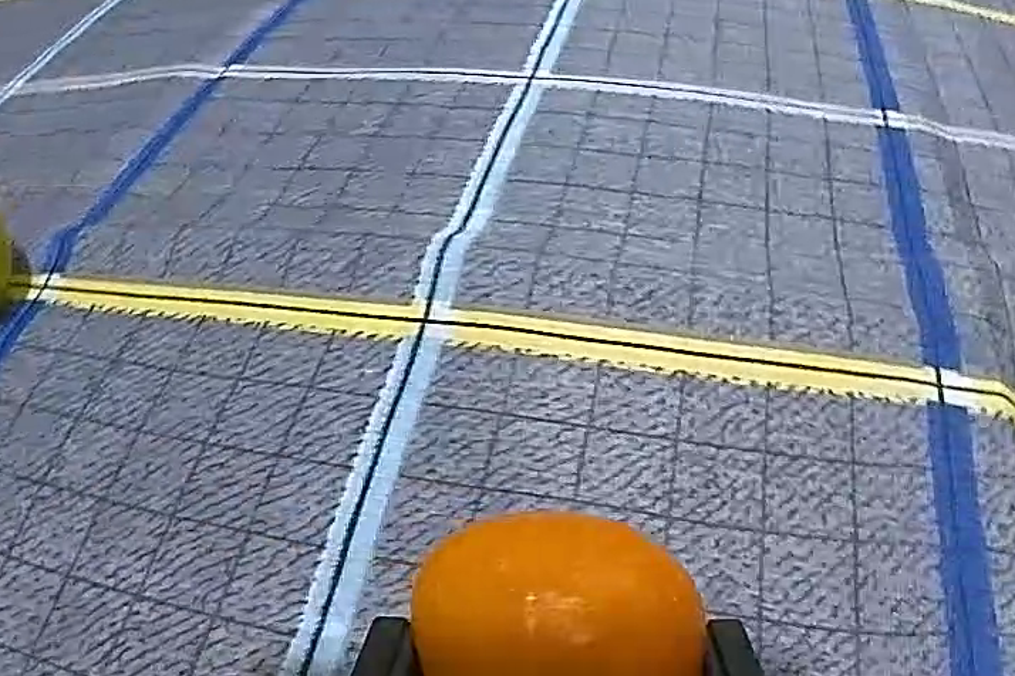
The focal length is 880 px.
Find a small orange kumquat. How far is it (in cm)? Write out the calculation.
Position in the image: (562, 638)
Endpoints: (412, 641), (705, 641)
Size in the image = 705 - 412 = 293 px
Physical size: about 3.6 cm
Distance from the camera = focal length * physical size / size in the image = 880 * 3.6 / 293 = 10.8 cm
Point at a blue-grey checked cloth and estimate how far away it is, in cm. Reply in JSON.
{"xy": [704, 252], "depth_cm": 19.0}
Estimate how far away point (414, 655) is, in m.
0.109
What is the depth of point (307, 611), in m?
0.135
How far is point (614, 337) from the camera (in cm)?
17.2
